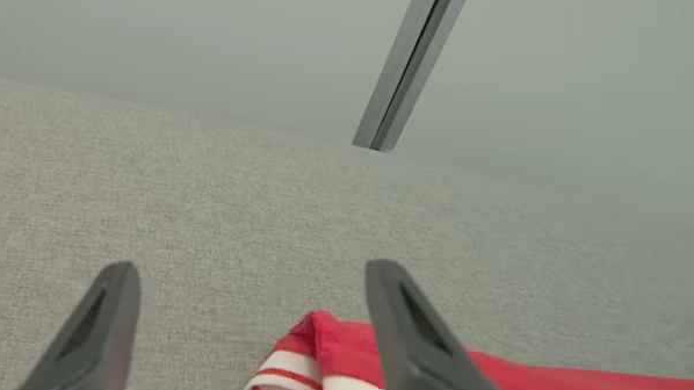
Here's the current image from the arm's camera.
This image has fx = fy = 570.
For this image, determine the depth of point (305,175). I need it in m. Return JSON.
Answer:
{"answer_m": 0.379}
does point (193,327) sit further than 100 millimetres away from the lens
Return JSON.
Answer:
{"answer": true}
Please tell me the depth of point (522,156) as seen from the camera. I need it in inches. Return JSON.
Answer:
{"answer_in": 35.2}
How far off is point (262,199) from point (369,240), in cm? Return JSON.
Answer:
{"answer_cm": 6.6}
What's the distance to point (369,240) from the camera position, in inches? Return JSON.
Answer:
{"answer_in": 13.0}
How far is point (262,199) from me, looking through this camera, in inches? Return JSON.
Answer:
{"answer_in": 13.0}
